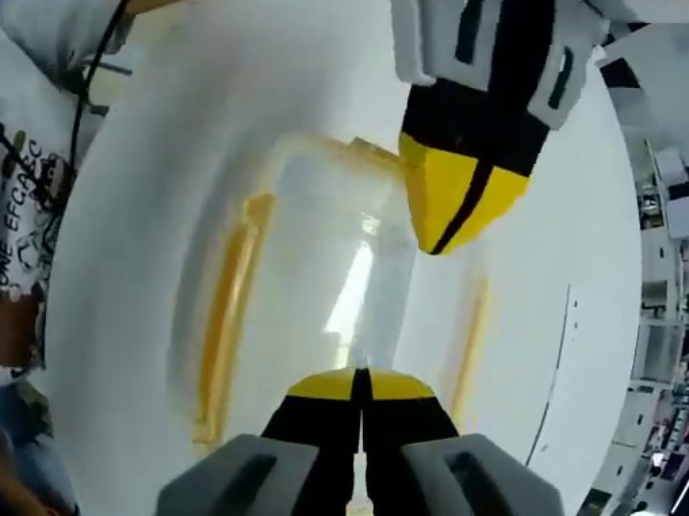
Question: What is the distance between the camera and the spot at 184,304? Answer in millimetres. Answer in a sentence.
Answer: Looking through the camera, the spot at 184,304 is about 172 mm away.

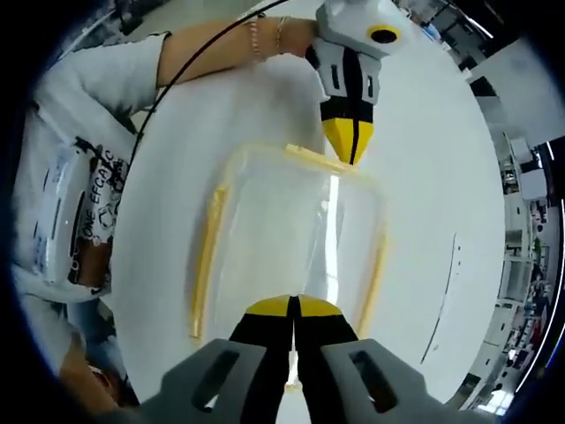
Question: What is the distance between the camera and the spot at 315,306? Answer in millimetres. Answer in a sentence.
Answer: Looking through the camera, the spot at 315,306 is about 92 mm away.

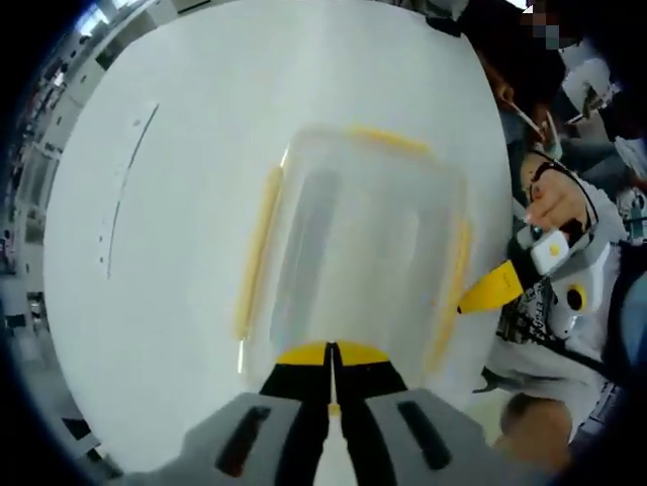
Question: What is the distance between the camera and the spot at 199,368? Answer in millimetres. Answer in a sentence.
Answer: Looking through the camera, the spot at 199,368 is about 193 mm away.

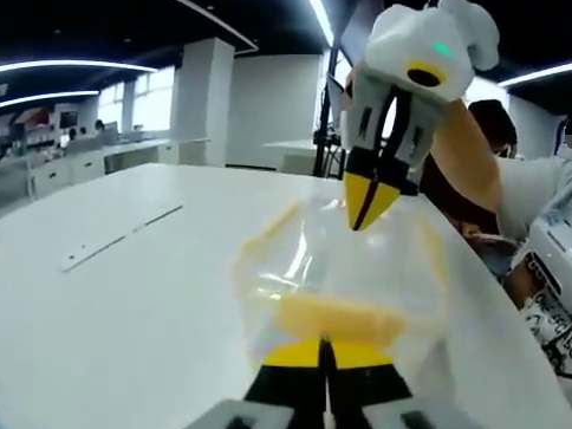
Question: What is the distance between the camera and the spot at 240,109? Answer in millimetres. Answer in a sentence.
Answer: Looking through the camera, the spot at 240,109 is about 4909 mm away.

